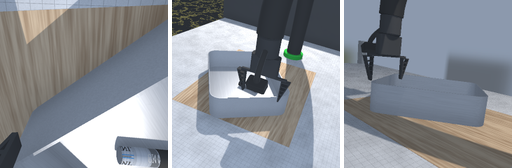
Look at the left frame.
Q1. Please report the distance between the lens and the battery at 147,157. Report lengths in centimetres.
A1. 17.3 centimetres

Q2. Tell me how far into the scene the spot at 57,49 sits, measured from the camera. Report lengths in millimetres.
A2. 135 millimetres

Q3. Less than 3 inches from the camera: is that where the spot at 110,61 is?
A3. no

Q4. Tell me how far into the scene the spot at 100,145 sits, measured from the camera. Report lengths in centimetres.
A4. 18.6 centimetres

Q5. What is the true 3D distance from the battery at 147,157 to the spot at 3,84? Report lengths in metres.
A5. 0.183 metres

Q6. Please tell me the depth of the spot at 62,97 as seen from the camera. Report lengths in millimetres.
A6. 137 millimetres

